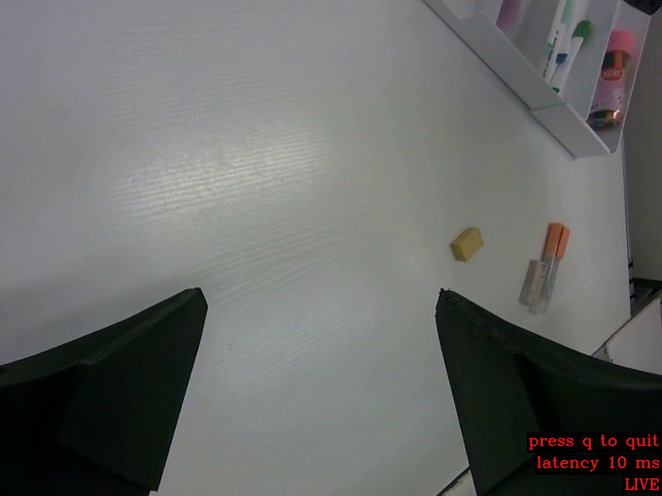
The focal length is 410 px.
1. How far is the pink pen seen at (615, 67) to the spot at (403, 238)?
38.3 centimetres.
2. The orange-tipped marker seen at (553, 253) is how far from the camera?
50.2 centimetres.
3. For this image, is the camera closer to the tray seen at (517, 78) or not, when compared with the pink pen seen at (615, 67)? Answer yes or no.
Yes.
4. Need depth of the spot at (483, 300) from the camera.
44.9 centimetres.
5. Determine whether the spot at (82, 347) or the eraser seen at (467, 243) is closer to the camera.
The spot at (82, 347).
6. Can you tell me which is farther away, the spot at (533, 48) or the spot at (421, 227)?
The spot at (533, 48).
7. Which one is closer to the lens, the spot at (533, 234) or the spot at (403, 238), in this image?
The spot at (403, 238).
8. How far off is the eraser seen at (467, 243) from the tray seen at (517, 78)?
18.7 centimetres.
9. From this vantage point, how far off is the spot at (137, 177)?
25.0 centimetres.
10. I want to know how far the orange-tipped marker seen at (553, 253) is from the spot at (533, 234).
3.9 centimetres.
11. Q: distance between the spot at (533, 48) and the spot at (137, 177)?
44.4 centimetres.
